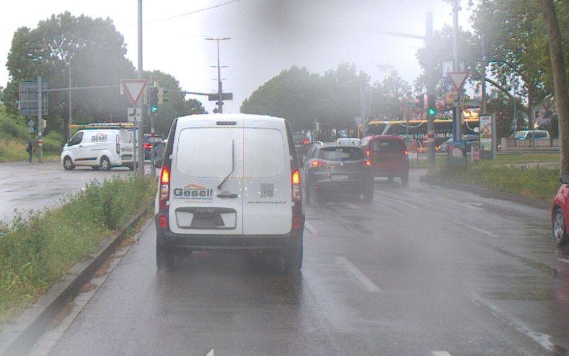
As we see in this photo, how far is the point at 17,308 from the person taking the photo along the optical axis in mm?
7664

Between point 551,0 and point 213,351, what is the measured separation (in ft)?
64.2

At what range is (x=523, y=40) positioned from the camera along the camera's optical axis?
24.0 metres

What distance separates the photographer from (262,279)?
437 inches

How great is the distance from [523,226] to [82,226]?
530 inches

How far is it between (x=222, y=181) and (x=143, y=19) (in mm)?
19603

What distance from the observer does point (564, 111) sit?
2808 centimetres

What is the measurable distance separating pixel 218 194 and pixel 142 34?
64.1 feet

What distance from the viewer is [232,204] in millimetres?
11059

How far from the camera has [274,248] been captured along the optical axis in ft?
36.3

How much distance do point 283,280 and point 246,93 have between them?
2001mm

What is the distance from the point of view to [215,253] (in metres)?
11.0

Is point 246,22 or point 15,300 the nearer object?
point 15,300

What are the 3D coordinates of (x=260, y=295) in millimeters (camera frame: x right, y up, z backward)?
(-262, -1217, -10980)

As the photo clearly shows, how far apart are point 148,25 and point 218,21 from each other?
1770 cm

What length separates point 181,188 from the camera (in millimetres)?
11015

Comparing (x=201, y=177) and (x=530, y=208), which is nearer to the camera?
(x=201, y=177)

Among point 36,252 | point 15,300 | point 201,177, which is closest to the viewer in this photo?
point 15,300

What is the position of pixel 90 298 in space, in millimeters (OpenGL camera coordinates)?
(-1879, -1105, -9645)

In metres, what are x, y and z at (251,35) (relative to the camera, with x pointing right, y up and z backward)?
(-0.37, 1.51, -11.06)

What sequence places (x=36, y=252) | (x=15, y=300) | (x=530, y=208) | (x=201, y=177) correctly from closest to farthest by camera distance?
(x=15, y=300), (x=36, y=252), (x=201, y=177), (x=530, y=208)

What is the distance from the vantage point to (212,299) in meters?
10.9

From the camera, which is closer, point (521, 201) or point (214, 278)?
point (214, 278)
